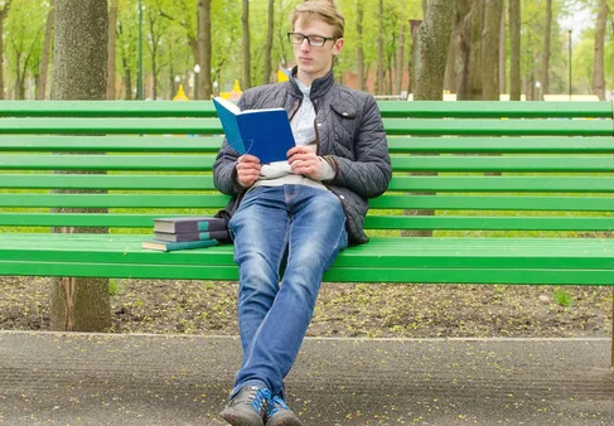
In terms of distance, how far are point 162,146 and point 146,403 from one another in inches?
49.1

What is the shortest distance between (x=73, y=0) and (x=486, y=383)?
2747 millimetres

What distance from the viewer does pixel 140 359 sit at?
4.58m

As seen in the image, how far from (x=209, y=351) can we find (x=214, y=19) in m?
28.9

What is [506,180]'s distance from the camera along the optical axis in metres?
4.53

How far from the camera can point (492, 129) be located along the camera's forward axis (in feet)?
15.1

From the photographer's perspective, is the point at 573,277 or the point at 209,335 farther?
the point at 209,335

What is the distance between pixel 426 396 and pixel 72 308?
2013 mm

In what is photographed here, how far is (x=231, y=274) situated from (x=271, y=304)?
0.30 meters

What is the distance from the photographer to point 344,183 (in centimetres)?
413

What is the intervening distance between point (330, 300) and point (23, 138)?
2.24 m

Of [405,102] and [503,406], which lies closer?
[503,406]

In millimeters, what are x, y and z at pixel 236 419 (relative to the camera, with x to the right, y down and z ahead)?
(-218, 637, 3151)

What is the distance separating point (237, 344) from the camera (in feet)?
16.0

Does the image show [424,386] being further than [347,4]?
No

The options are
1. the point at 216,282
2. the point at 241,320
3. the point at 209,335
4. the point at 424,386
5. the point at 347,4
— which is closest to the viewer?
the point at 241,320

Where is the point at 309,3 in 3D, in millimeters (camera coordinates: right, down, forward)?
(10, -865, 4202)

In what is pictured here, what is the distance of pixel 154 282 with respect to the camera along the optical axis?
677cm

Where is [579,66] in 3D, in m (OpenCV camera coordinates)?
(18.30, -9.87, 68.84)

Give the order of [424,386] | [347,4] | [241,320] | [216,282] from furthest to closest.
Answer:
[347,4] > [216,282] > [424,386] > [241,320]

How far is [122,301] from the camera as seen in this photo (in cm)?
608

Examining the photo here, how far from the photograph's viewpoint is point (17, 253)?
154 inches

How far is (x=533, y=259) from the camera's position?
379 centimetres
